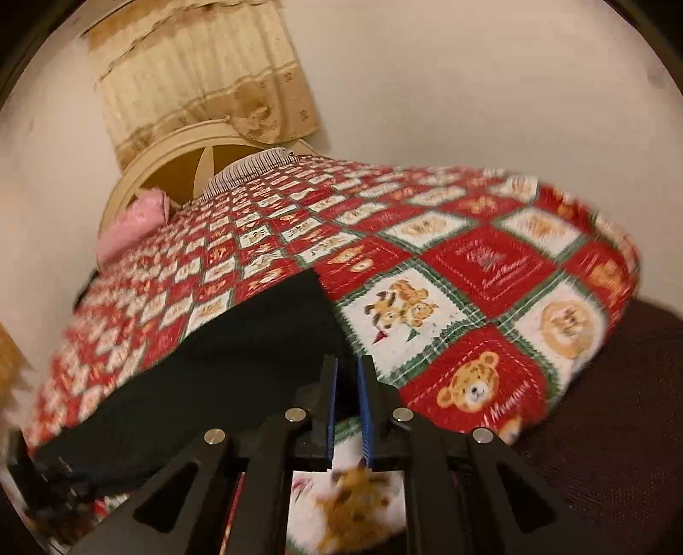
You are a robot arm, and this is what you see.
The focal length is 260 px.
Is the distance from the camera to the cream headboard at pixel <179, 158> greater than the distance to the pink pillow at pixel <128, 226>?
Yes
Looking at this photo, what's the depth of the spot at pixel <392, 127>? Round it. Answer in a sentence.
The distance from the camera to the spot at pixel <392, 127> comes out to 1.5 metres.
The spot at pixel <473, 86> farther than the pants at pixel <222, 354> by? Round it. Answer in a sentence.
Along the viewing axis, the spot at pixel <473, 86> lies beyond the pants at pixel <222, 354> by 0.6 metres.
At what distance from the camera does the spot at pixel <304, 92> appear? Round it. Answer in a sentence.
The spot at pixel <304, 92> has a depth from the camera of 1.4 metres.
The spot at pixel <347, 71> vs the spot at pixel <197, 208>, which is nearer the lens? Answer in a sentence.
Comparing how far the spot at pixel <347, 71> and the spot at pixel <197, 208> are from the camera, the nearer is the spot at pixel <197, 208>.
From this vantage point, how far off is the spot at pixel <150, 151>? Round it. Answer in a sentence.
The camera is separated from the spot at pixel <150, 151> by 1.2 metres.
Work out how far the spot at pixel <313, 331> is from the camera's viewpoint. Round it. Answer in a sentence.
By my estimate, the spot at pixel <313, 331> is 0.2 metres from the camera.
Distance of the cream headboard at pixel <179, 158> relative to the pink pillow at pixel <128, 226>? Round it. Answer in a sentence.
Taking depth into account, the pink pillow at pixel <128, 226> and the cream headboard at pixel <179, 158> are 0.6 metres apart.
